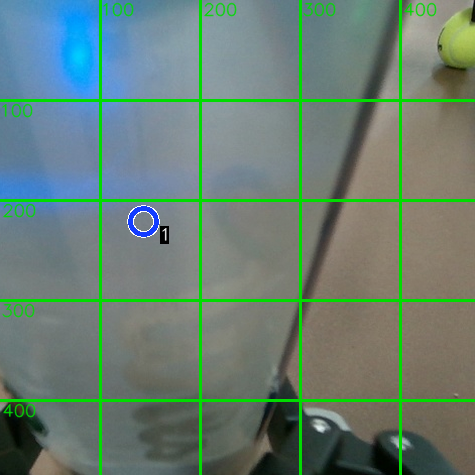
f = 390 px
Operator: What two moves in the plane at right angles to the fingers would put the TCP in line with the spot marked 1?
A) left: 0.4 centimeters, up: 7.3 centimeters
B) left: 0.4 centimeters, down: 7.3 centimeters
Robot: A) left: 0.4 centimeters, up: 7.3 centimeters
